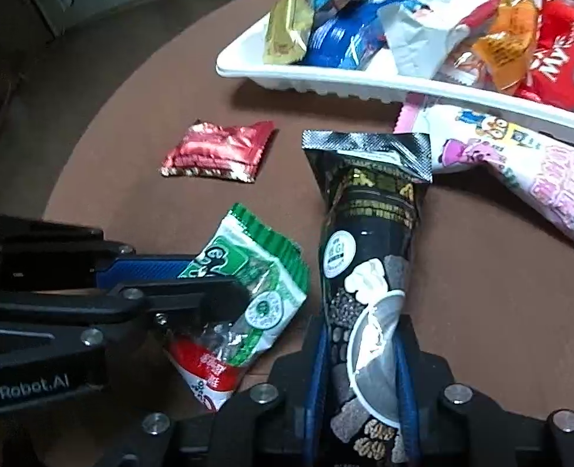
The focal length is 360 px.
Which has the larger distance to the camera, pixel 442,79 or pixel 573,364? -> pixel 442,79
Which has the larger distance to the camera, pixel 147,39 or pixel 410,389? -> pixel 147,39
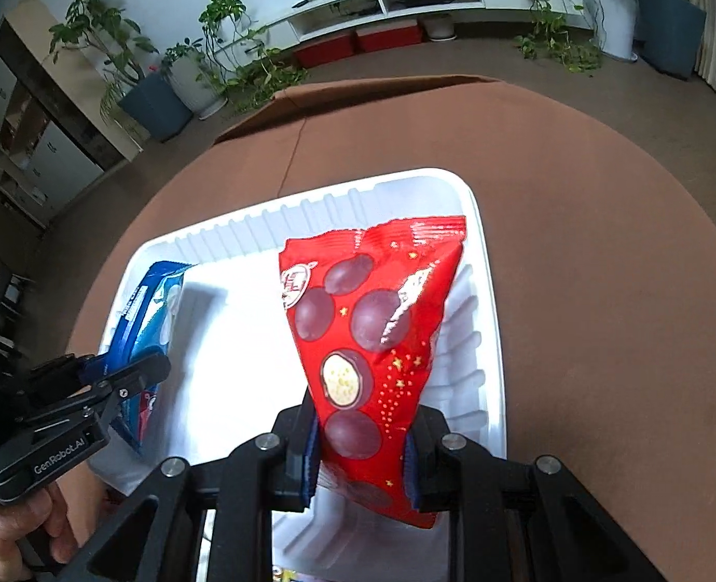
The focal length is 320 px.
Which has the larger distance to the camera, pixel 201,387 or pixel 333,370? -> pixel 201,387
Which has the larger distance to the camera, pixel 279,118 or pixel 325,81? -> pixel 325,81
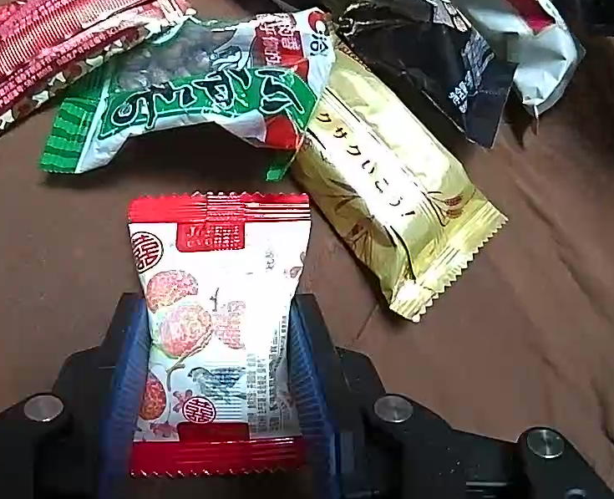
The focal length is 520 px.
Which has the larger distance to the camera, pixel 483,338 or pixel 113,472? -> pixel 483,338
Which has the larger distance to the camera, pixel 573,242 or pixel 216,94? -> pixel 573,242
